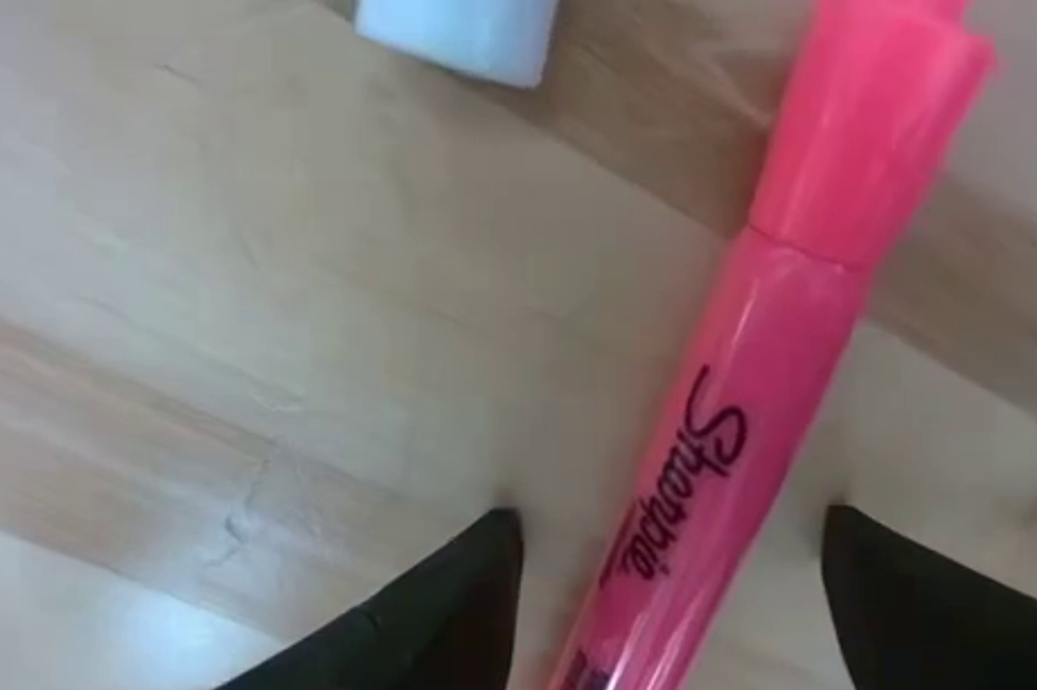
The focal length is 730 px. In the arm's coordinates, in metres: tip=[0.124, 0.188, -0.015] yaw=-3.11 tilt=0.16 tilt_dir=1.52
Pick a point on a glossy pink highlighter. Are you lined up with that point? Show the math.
Glossy pink highlighter: pixel (745, 429)
Where the gripper would land: (670, 535)
Gap right in the image ≈ 0.006 m
Gap up in the image ≈ 0.027 m
Image right, in the arm's axes = (cos(yaw), sin(yaw)) = (cos(-3.11), sin(-3.11)) = (-1.000, -0.032)
Image up, in the arm's axes = (-sin(yaw), cos(yaw)) = (0.032, -1.000)
Move = gap right × image right + gap up × image up = 0.006 × (-1.000, -0.032) + 0.027 × (0.032, -1.000) = (-0.005, -0.027) m
Goal = tip + move = (0.124, 0.188) + (-0.005, -0.027) = (0.119, 0.161) m
Length of the move = √((-0.005)² + (-0.027)²) = 0.027 m
Lined up (within 0.02 m)? 0.027 ≥ 0.02, so no
